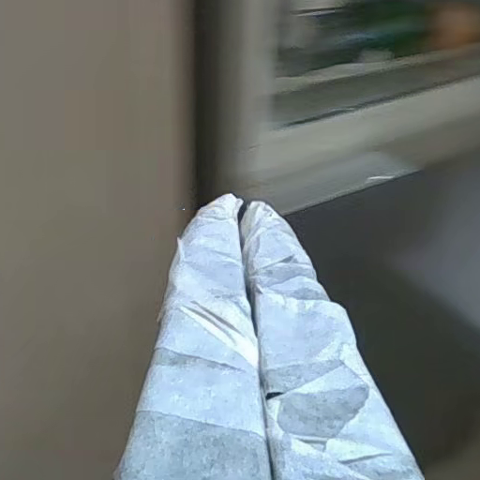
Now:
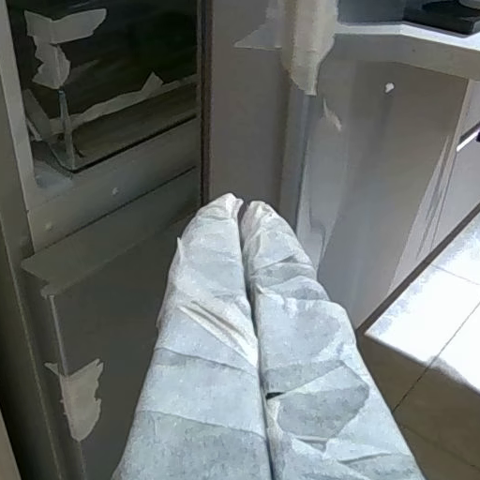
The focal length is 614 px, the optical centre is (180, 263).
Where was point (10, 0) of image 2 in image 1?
out of view
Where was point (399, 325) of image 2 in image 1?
out of view
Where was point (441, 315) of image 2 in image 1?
out of view
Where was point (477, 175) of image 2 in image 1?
out of view
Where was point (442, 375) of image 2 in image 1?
out of view
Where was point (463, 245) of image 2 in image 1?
out of view
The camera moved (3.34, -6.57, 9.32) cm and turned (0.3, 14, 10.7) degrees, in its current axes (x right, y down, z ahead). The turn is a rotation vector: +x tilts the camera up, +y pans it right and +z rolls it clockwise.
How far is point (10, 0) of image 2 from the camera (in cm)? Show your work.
Same point in image 1: out of view, so can't triangulate
Depth ≈ 45.4 cm
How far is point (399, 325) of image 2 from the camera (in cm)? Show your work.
Same point in image 1: out of view, so can't triangulate
Depth ≈ 160.3 cm
